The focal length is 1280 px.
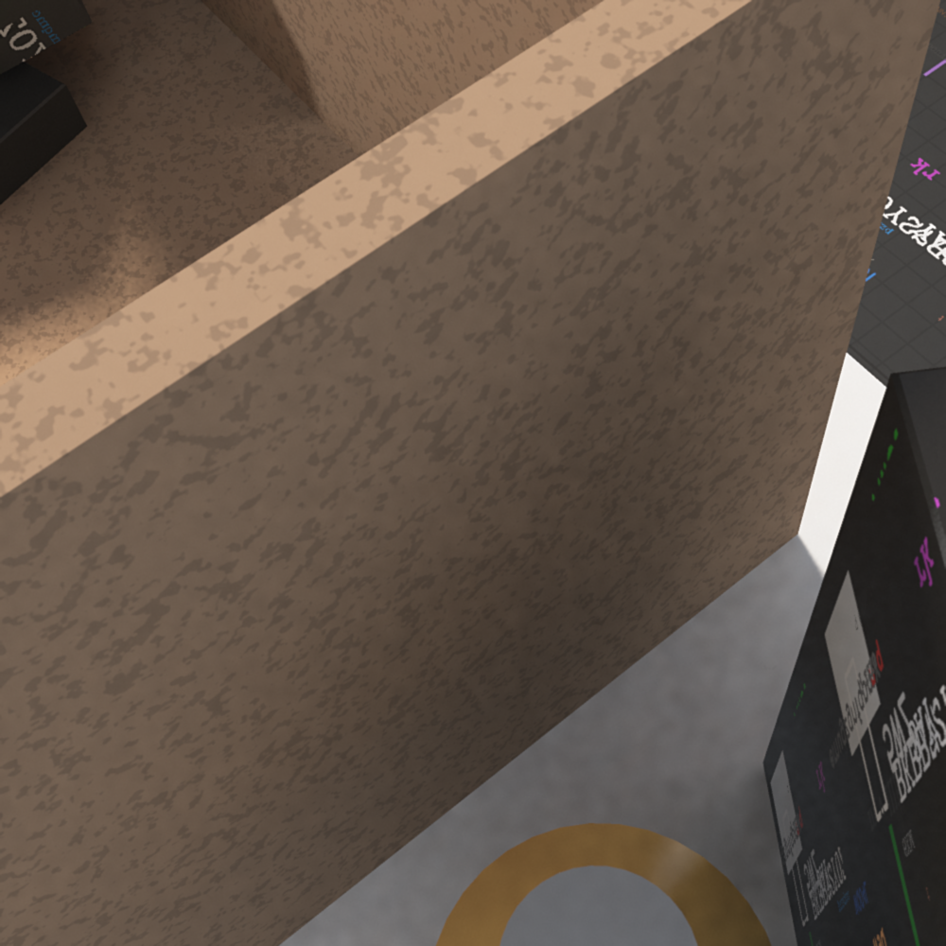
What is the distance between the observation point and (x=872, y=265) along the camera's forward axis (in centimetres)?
120.0

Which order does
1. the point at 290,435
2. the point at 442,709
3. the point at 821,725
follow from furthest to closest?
1. the point at 442,709
2. the point at 821,725
3. the point at 290,435

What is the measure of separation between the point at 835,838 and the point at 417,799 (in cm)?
10.9

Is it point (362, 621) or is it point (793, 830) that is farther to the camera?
point (793, 830)

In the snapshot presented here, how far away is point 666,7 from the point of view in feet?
0.560

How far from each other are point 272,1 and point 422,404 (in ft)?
0.956

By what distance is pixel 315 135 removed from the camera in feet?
1.518

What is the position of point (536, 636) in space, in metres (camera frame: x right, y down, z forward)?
(0.015, 0.037, 0.290)

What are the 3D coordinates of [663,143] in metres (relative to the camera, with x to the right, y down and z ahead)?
(0.027, -0.047, 0.180)

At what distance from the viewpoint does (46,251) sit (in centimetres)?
45.0

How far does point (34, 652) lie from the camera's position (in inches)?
6.69

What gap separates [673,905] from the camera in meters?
0.190

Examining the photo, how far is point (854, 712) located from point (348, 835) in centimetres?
13.5

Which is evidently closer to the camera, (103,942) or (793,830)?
(103,942)

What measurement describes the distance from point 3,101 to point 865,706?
0.378 meters

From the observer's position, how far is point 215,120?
1.548ft

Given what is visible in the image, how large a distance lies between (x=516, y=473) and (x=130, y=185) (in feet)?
0.949

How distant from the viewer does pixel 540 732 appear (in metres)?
0.346

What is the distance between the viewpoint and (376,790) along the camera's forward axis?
0.967ft

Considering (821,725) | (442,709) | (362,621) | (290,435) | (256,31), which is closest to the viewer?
(290,435)

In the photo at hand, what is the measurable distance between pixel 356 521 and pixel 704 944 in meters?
0.090

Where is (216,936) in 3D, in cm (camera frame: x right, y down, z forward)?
(-5.9, 10.7, 29.5)

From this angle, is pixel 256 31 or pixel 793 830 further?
pixel 256 31
